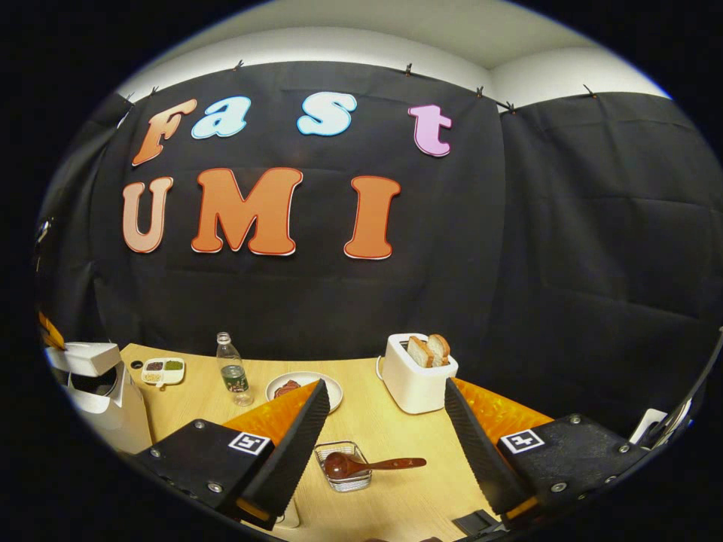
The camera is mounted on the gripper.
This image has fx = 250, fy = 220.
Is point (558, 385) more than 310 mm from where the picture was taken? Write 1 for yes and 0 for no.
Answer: 1
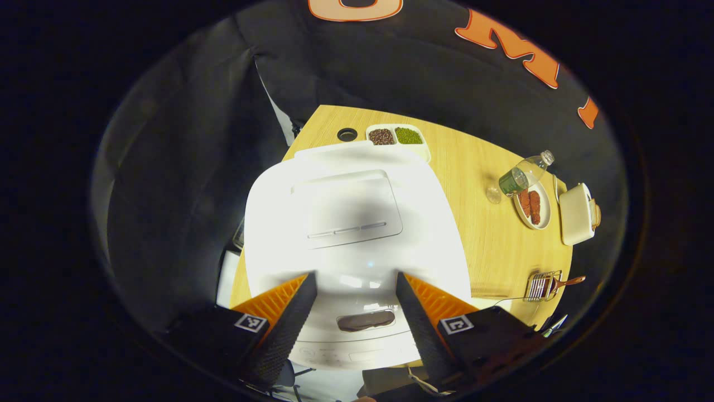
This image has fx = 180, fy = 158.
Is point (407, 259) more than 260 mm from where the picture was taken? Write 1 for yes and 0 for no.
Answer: 0
